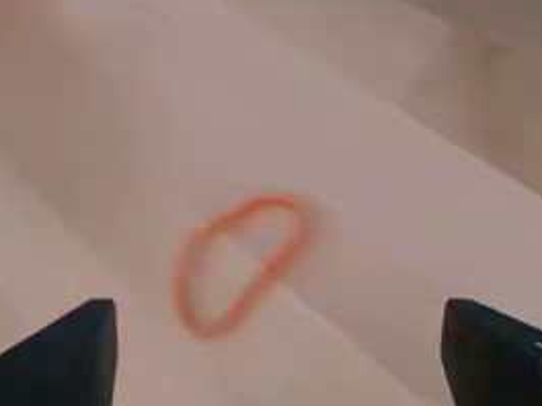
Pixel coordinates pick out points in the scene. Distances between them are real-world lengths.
dist the point at (512, 218) to the point at (89, 7)? Tell me briefly.
25 centimetres or so.
Are the camera and the point at (510, 187) more than 10 centimetres apart?
Yep.
Range to the point at (89, 7)? Tell me briefly.
It's about 38 centimetres away.
Which has the larger depth value, the point at (327, 52) or the point at (317, 341)? Tell me briefly.
The point at (327, 52) is the more distant one.
Along the viewing direction, how far away is the point at (512, 218)? Tell me briefly.
28 centimetres.
The point at (308, 255) to the point at (40, 265), how far? Tell me briefly.
~13 centimetres
How much distance separates the camera from the point at (308, 255)? Tell me briefly.
Approximately 29 centimetres.
